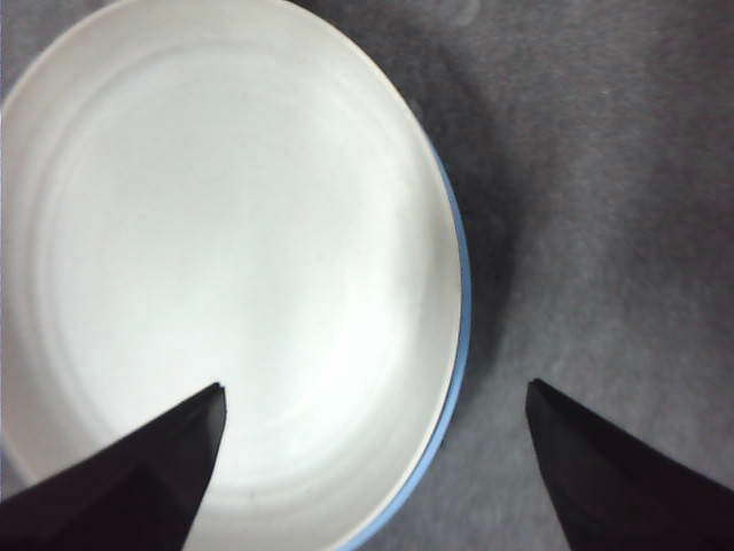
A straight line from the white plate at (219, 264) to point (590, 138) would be 15 cm long.
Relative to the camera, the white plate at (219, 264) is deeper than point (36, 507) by 14 cm.
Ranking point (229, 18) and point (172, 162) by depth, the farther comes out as point (172, 162).
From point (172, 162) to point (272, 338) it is 9 cm.
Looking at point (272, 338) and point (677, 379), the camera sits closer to point (677, 379).
